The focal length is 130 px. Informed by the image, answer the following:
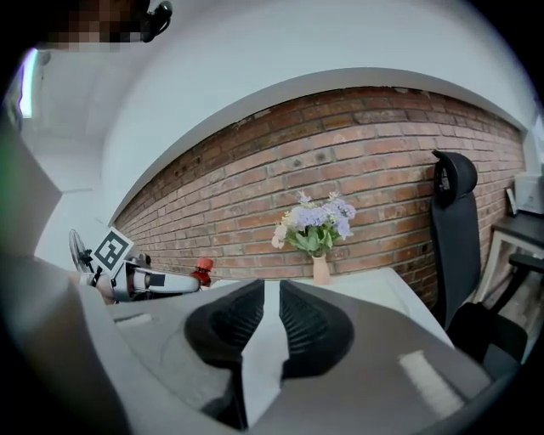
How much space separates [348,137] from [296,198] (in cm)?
29.2

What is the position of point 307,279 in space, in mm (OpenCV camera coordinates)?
(137, 254, 486)

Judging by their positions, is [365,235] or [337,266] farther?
[337,266]

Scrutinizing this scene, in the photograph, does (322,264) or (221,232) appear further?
(221,232)

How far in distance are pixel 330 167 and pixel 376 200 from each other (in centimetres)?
20.0

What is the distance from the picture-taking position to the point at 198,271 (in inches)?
7.95

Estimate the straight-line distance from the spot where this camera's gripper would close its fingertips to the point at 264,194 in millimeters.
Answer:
409

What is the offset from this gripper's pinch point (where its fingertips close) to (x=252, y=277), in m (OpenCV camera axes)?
(-0.090, 0.227, 0.461)

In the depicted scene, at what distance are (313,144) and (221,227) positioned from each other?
1.693 feet

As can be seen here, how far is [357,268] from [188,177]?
892mm

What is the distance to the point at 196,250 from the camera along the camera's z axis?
0.65 m

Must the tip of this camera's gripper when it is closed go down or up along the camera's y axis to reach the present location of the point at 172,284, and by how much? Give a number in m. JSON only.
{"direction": "down", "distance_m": 0.046}

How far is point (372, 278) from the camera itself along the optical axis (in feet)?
1.22

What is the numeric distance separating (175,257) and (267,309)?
73.9 cm

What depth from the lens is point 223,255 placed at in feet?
1.96

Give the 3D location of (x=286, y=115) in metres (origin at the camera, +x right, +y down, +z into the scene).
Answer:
(0.047, -0.390, 0.411)

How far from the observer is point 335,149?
15.38 inches

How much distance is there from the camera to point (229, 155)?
0.51 meters

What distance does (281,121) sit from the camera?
420 mm

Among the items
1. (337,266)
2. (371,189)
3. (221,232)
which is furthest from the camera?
(221,232)

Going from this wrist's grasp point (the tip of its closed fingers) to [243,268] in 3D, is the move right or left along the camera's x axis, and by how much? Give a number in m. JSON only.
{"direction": "left", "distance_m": 0.135}

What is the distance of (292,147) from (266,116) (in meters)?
0.17

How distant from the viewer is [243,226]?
53.7cm

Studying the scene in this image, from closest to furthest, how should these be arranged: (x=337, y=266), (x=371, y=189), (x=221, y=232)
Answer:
1. (x=371, y=189)
2. (x=337, y=266)
3. (x=221, y=232)

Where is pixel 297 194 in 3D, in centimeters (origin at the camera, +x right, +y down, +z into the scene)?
(8.4, -8.5, 45.3)

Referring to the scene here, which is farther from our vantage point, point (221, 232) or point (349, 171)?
point (221, 232)

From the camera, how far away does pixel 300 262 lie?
1.608ft
